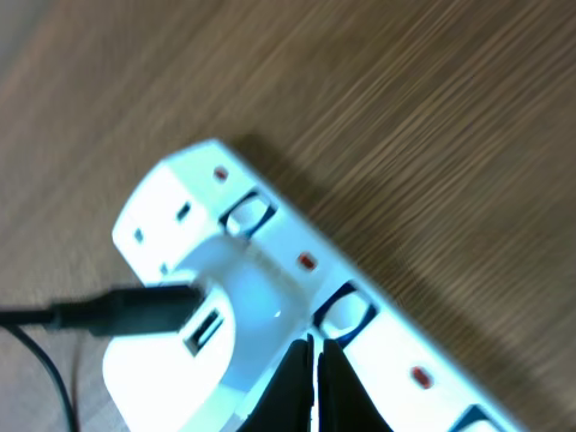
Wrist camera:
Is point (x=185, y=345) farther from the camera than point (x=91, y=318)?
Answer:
yes
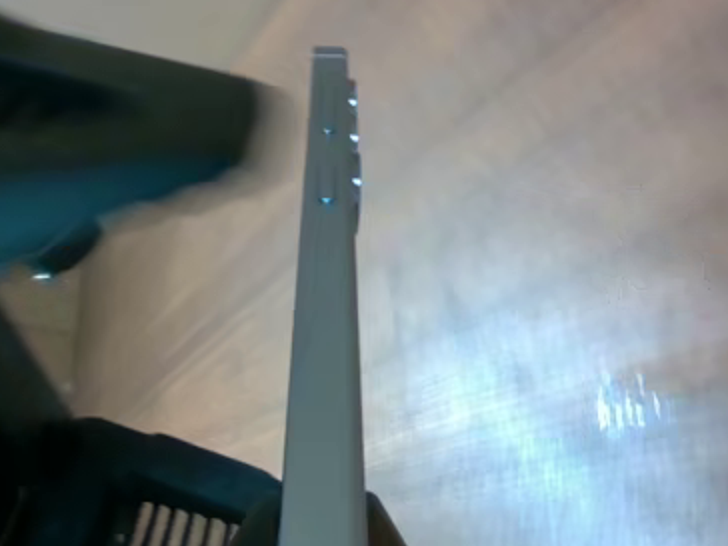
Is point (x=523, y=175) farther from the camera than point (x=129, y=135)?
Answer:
yes
